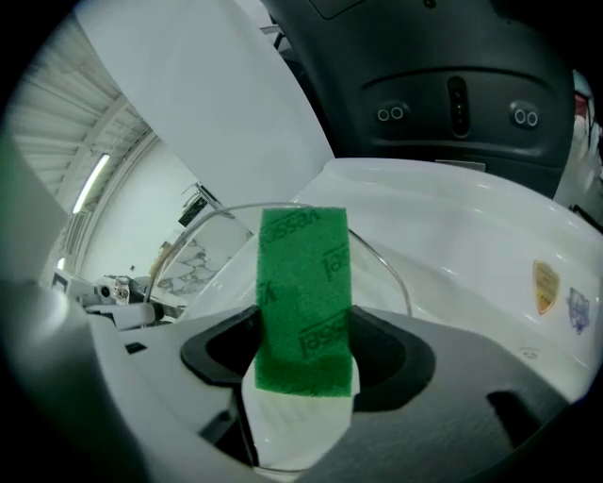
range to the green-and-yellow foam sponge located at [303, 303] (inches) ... 3.5
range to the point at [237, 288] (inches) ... 7.2
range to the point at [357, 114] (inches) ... 8.3
